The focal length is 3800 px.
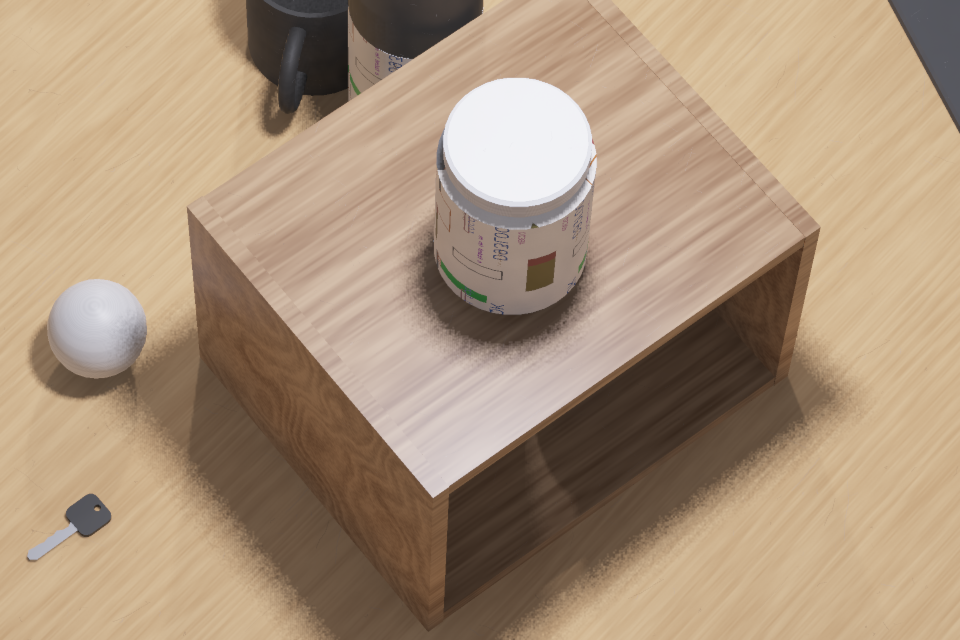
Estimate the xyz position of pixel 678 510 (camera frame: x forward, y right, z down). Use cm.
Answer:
(215.6, 11.3, 10.8)

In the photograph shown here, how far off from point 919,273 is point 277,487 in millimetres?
399

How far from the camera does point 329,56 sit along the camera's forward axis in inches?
88.03

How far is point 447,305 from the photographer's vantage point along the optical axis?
6.593 ft

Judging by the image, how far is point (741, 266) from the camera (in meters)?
2.025

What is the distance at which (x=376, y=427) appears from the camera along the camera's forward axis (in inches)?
77.76

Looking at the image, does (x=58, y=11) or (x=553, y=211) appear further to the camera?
(x=58, y=11)

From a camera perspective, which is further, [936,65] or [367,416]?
[936,65]

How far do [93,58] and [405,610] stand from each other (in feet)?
1.325

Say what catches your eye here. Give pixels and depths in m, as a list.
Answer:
- mug (300,46): 2.201 m
- jar (514,196): 1.903 m

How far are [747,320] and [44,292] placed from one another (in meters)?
0.408

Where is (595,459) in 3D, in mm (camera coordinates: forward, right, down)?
(2158, 66, 79)

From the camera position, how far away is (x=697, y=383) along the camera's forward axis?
7.156 ft

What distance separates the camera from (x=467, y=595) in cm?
211.7

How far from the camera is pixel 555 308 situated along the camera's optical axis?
6.595ft

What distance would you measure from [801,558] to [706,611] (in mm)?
64

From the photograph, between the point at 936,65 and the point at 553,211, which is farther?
the point at 936,65

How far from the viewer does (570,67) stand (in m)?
2.078
